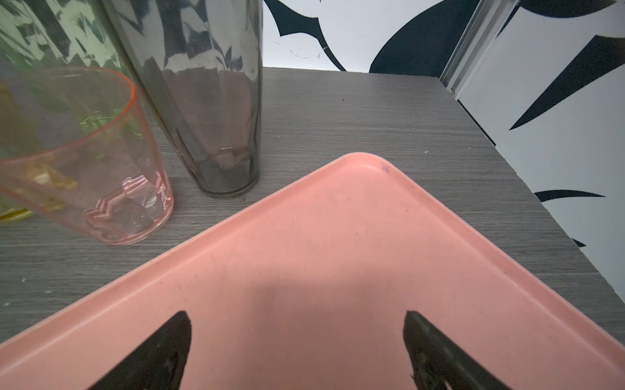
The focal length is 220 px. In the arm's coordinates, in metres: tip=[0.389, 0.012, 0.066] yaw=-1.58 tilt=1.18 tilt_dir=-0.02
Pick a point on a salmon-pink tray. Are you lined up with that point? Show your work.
Salmon-pink tray: pixel (274, 304)
Going straight down, the gripper lands at: (295, 344)
Gap right in the image ≈ -0.014 m
Gap up in the image ≈ 0.022 m
Image right, in the arm's axes = (cos(yaw), sin(yaw)) = (cos(-1.58), sin(-1.58)) = (-0.009, -1.000)
Image up, in the arm's axes = (-sin(yaw), cos(yaw)) = (1.000, -0.009)
Move = gap right × image right + gap up × image up = -0.014 × (-0.009, -1.000) + 0.022 × (1.000, -0.009) = (0.022, 0.014) m
Goal = tip + move = (0.389, 0.012) + (0.022, 0.014) = (0.411, 0.026) m
Distance to move = √(0.022² + 0.014²) = 0.026 m
Lined up (within 0.02 m)? 0.026 ≥ 0.02, so no
